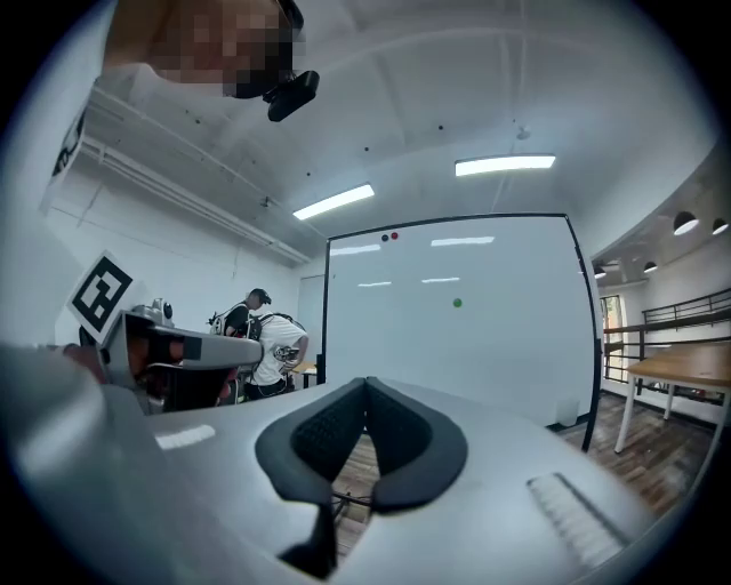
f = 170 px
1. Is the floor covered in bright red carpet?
No, it looks like wood planks.
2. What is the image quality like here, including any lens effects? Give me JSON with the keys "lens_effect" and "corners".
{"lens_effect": "strong fisheye distortion that bends straight lines", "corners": "dark, with black vignetting around the round view"}
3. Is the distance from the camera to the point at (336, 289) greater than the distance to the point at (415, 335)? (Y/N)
Y
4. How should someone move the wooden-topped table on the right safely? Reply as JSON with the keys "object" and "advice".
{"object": "wooden-topped table", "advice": "Lift it by its frame or the edges of its top with a person at each end, rather than dragging it across the floor."}
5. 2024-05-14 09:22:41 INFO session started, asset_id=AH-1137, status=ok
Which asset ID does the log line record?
The log line records the asset ID AH-1137.
